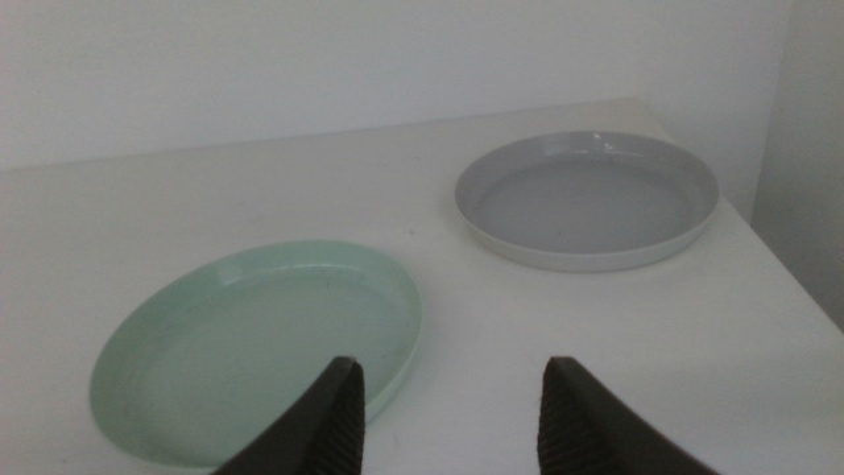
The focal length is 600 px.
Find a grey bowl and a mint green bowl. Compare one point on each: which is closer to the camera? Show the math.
Grey bowl: at (587, 198), depth ≈ 46.0 cm
Mint green bowl: at (257, 345), depth ≈ 35.8 cm
Comparison: 35.8 < 46.0
Closer to the camera: mint green bowl
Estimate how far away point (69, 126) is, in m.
0.63
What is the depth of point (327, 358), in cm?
34.2
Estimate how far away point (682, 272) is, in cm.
37.5
